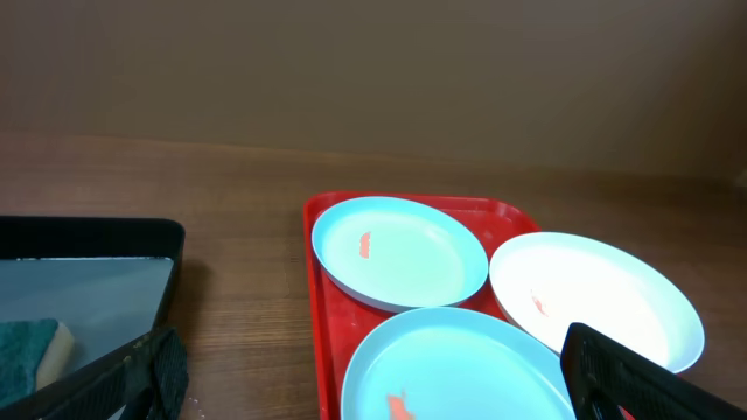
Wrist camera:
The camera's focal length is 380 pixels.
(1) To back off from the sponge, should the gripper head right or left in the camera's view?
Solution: right
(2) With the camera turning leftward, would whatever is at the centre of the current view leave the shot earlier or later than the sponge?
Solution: earlier
